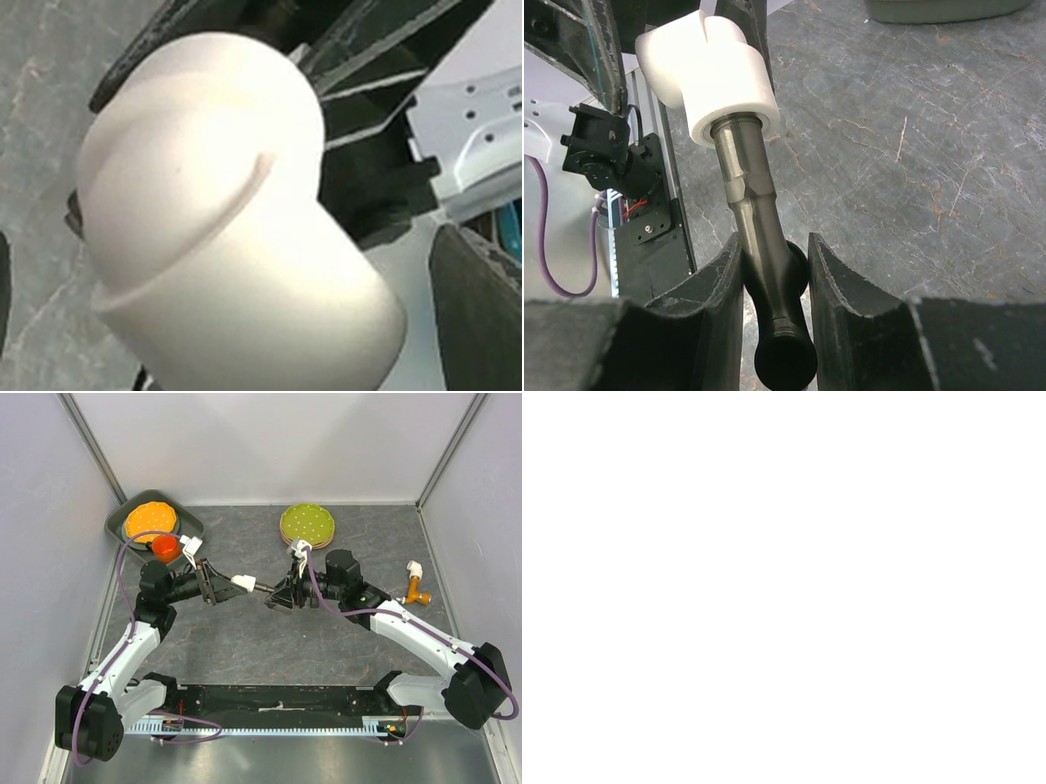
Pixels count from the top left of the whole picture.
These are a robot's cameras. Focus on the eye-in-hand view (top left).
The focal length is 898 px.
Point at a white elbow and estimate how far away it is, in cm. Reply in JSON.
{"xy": [228, 241], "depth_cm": 11.0}
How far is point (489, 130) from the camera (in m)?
0.54
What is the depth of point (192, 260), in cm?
11.0
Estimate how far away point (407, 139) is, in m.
0.55
